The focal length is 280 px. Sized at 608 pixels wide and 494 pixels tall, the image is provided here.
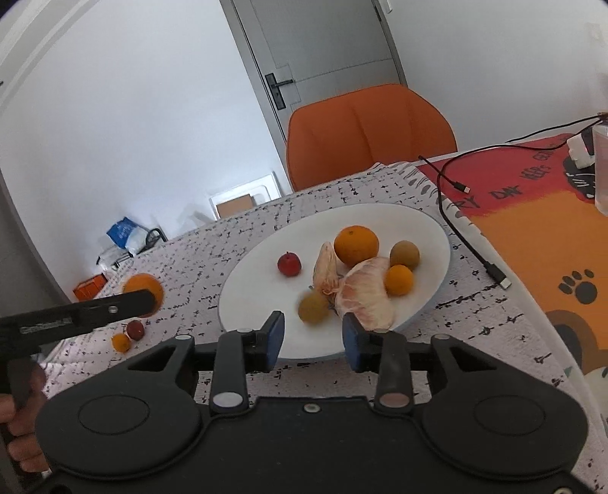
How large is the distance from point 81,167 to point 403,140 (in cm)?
223.2

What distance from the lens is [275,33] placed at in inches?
50.90

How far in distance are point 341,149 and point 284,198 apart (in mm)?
297

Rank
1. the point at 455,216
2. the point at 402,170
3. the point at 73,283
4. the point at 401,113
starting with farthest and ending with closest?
the point at 73,283 > the point at 401,113 > the point at 402,170 > the point at 455,216

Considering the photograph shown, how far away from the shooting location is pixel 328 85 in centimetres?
147.5

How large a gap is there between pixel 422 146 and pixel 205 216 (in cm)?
156.3

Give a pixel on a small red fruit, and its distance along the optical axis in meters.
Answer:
(289, 263), 0.291 meters

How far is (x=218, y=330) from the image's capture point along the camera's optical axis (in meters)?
0.269

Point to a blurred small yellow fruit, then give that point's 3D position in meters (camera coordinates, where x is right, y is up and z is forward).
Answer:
[313, 309], at (0.001, -0.047, 0.225)

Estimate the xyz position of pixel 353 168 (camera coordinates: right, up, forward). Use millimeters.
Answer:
(115, 226, 753)

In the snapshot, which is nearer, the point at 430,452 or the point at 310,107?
the point at 430,452

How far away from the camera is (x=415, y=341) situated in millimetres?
187

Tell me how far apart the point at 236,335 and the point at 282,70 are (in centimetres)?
172.1

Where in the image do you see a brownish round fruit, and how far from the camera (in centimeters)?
(404, 254), 23.0 centimeters

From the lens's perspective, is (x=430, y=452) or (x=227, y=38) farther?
(x=227, y=38)

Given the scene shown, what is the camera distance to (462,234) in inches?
10.01

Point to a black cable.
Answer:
[467, 247]

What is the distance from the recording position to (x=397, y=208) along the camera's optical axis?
0.281m

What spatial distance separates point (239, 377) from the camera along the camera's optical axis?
0.065 m

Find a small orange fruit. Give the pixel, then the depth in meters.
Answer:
[398,280], 0.215 meters

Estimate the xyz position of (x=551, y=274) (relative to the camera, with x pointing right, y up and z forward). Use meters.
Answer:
(0.212, -0.021, 0.183)

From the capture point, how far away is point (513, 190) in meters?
0.315
